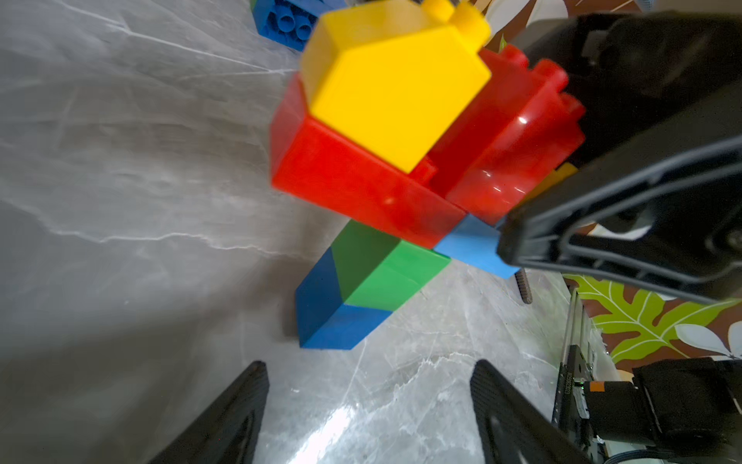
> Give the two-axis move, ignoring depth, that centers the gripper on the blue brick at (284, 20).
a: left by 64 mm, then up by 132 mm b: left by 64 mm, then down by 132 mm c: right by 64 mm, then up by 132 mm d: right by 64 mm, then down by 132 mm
a
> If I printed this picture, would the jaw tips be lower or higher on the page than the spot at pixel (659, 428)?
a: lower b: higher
b
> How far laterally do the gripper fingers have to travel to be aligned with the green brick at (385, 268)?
right by 6 mm
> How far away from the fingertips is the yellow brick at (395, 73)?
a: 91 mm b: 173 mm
a
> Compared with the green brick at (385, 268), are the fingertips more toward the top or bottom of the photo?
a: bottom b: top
a
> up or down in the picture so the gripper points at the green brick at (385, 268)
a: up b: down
a
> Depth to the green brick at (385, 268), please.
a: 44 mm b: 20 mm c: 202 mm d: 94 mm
d
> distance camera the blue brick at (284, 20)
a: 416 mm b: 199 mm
b
